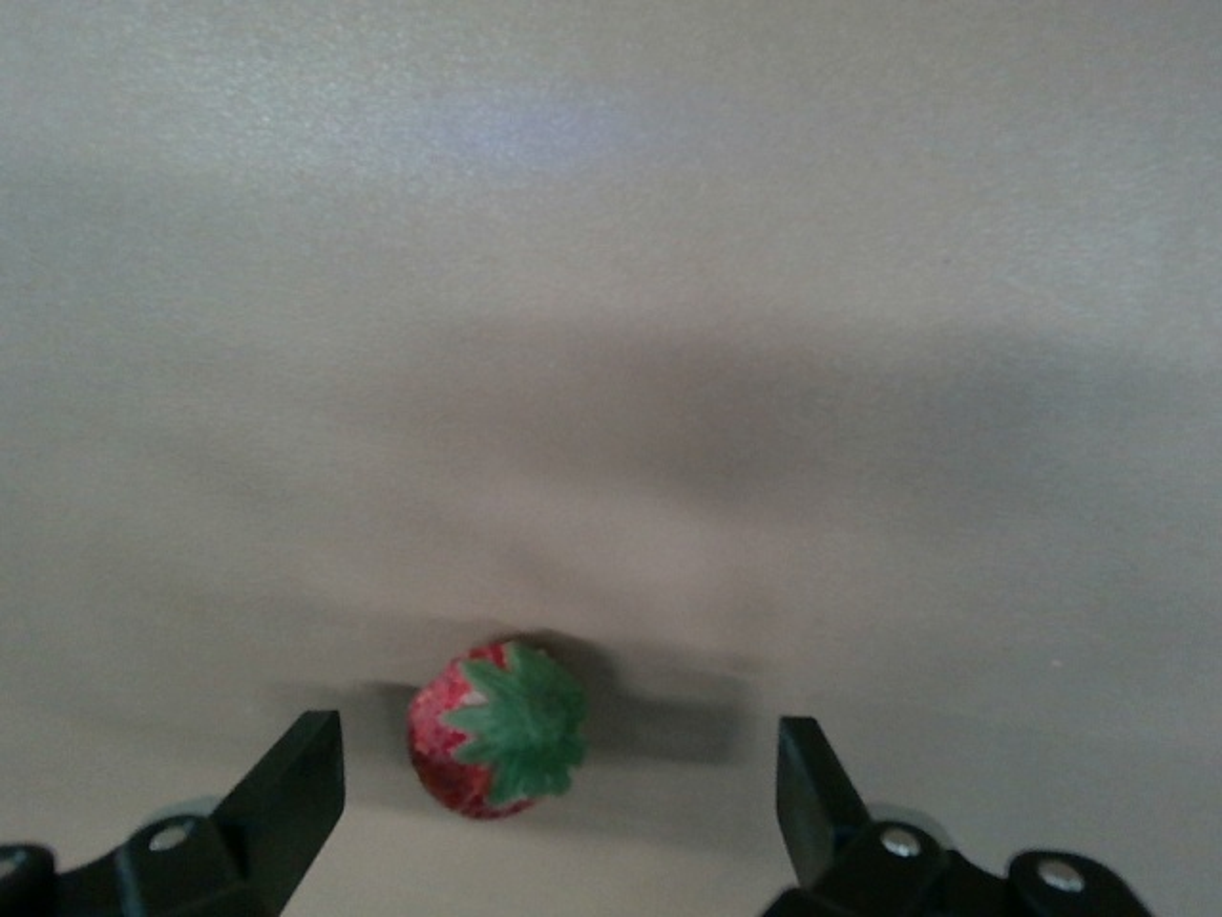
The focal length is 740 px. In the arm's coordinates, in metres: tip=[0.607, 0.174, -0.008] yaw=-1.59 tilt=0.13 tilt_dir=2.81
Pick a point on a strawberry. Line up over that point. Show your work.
Strawberry: pixel (493, 740)
Going straight down, the gripper lands at: (567, 730)
Gap right in the picture ≈ -0.010 m
Gap up in the picture ≈ 0.016 m
Picture right, in the arm's axes = (cos(yaw), sin(yaw)) = (cos(-1.59), sin(-1.59)) = (-0.019, -1.000)
Picture up, in the arm's axes = (-sin(yaw), cos(yaw)) = (1.000, -0.019)
Move = gap right * picture right + gap up * picture up = -0.010 * (-0.019, -1.000) + 0.016 * (1.000, -0.019) = (0.016, 0.010) m
Goal = tip + move = (0.607, 0.174) + (0.016, 0.010) = (0.623, 0.184) m
Distance to move = sqrt(0.016^2 + 0.010^2) = 0.019 m
Already lined up (within 0.02 m)? 0.019 < 0.02, so yes
